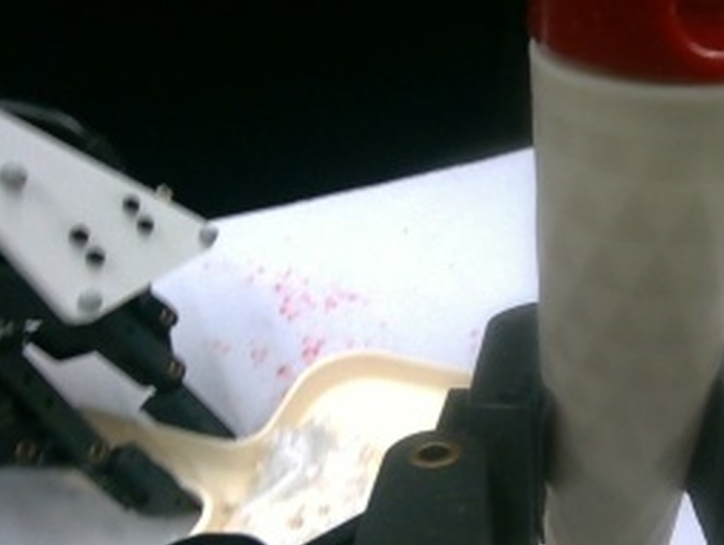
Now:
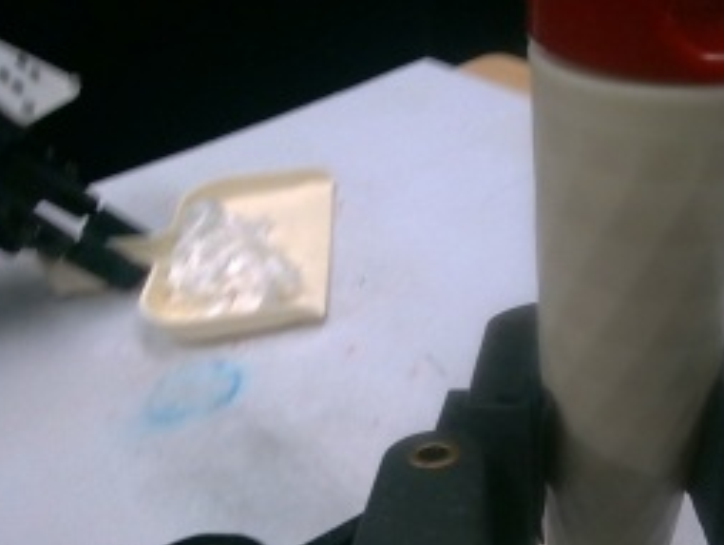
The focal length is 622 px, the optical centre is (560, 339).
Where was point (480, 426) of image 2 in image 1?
on the gripper
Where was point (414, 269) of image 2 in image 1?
hidden
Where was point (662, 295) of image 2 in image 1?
moved
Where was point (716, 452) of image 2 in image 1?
on the gripper
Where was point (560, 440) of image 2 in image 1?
on the gripper
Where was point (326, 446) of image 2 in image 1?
out of view
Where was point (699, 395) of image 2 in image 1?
on the gripper
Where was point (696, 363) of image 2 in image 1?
on the gripper
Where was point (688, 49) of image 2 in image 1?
on the gripper
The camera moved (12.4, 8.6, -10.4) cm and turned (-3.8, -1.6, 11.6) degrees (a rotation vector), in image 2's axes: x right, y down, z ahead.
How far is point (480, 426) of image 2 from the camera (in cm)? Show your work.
Match in image 1: it moves with the camera, so can't triangulate
Depth ≈ 7.7 cm
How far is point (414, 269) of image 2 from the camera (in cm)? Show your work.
Match in image 1: hidden, so can't triangulate
Depth ≈ 40.7 cm
